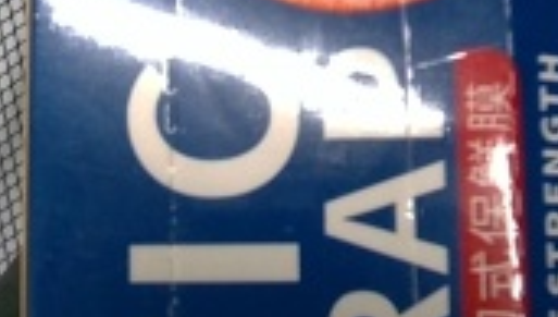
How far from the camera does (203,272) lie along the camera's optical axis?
6.6 centimetres

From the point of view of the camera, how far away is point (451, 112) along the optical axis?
69mm

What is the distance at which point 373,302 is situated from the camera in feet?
0.218

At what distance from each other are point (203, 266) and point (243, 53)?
21 mm

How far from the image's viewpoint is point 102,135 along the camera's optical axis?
68 mm

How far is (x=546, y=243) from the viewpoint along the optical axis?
0.224 ft

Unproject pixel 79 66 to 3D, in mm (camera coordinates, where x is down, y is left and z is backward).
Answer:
(-9, 19, -68)

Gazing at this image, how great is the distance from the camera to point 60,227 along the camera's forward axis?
0.066m

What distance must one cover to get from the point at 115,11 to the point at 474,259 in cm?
4.2

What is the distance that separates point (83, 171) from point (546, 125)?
0.044 m

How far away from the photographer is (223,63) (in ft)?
0.225

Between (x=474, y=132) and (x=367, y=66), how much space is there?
12 millimetres

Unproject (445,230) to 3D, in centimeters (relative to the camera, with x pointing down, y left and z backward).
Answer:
(0.7, -1.5, -6.7)

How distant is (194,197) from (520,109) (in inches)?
1.26

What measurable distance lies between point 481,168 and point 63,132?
4.0 centimetres

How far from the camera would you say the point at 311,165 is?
6.8cm

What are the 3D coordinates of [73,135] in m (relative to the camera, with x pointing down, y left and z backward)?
(-0.002, 0.020, -0.068)

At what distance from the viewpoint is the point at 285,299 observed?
0.066m
